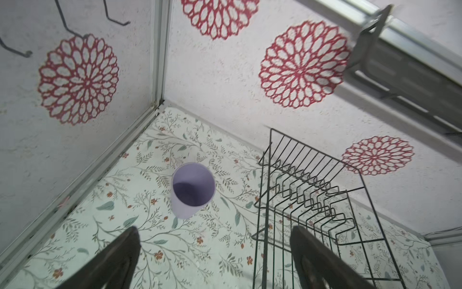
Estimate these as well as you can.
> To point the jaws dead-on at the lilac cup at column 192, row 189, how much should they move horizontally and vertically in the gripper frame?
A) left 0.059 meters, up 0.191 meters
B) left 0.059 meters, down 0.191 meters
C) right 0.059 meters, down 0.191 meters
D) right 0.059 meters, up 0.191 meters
B
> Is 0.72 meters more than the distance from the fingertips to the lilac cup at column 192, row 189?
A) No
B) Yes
B
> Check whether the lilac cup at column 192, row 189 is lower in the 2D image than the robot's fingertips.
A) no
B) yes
A
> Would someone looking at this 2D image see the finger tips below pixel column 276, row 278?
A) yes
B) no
B
